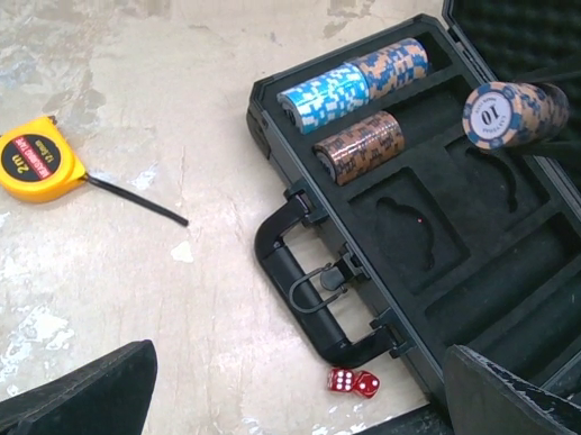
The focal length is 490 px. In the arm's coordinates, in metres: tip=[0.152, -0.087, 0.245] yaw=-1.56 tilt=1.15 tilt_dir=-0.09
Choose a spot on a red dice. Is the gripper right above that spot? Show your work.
Red dice: at (347, 381)
Where the gripper would land: (238, 394)
Error right in the picture: about 0.083 m
Error up in the picture: about 0.010 m
Picture right, in the arm's axes = (cos(yaw), sin(yaw)) = (cos(-1.56), sin(-1.56)) = (0.011, -1.000)
Picture up, in the arm's axes = (-sin(yaw), cos(yaw)) = (1.000, 0.011)
Move = error right * picture right + error up * picture up = 0.083 * (0.011, -1.000) + 0.010 * (1.000, 0.011) = (0.011, -0.083) m
New position = tip + move = (0.152, -0.087) + (0.011, -0.083) = (0.163, -0.170) m
Length of the move = sqrt(0.011^2 + (-0.083)^2) = 0.084 m
Lined up (within 0.02 m)? 0.084 >= 0.02, so no
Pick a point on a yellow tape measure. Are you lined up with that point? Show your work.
Yellow tape measure: at (37, 168)
Where the gripper would land: (238, 394)
Error right in the picture: about -0.159 m
Error up in the picture: about 0.158 m
Picture right, in the arm's axes = (cos(yaw), sin(yaw)) = (cos(-1.56), sin(-1.56)) = (0.011, -1.000)
Picture up, in the arm's axes = (-sin(yaw), cos(yaw)) = (1.000, 0.011)
Move = error right * picture right + error up * picture up = -0.159 * (0.011, -1.000) + 0.158 * (1.000, 0.011) = (0.156, 0.161) m
New position = tip + move = (0.152, -0.087) + (0.156, 0.161) = (0.308, 0.074) m
Length of the move = sqrt(0.156^2 + 0.161^2) = 0.224 m
Lined up (within 0.02 m)? 0.224 >= 0.02, so no
